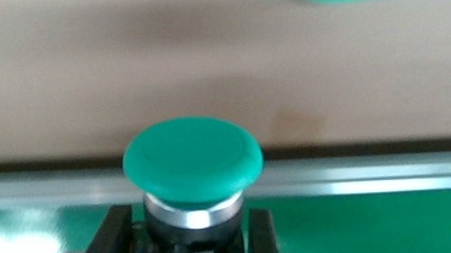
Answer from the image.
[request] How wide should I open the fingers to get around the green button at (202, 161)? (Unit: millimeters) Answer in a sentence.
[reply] My estimate is 40mm.
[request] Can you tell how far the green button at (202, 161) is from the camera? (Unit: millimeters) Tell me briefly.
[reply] 133mm.
